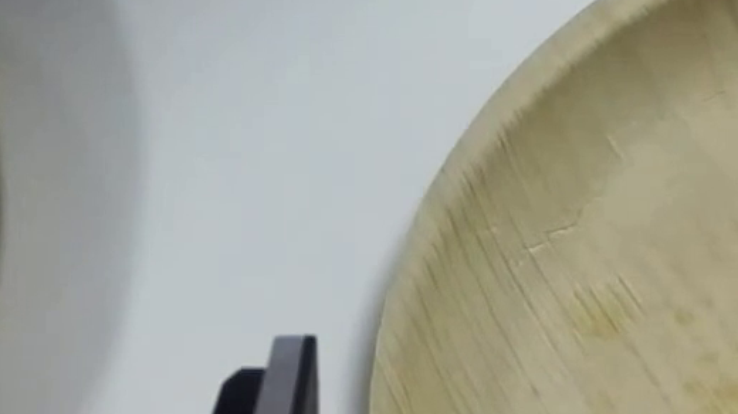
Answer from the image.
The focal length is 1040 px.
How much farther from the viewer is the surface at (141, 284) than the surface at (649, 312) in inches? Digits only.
1.9

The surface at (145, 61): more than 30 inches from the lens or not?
no

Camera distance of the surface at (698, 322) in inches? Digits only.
10.2

